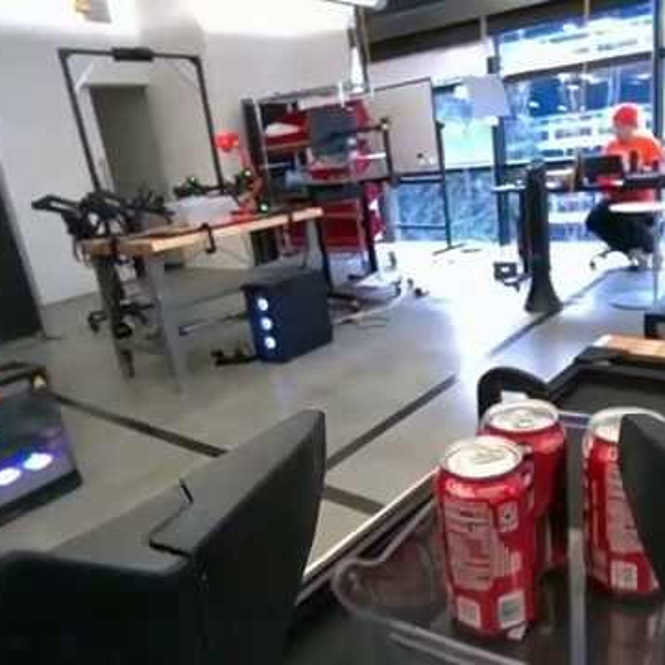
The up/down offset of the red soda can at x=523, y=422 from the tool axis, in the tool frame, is 15.3 cm down.
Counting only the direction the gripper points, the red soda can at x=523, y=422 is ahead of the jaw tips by 29.6 cm.
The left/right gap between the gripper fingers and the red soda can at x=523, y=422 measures 6.3 cm right.
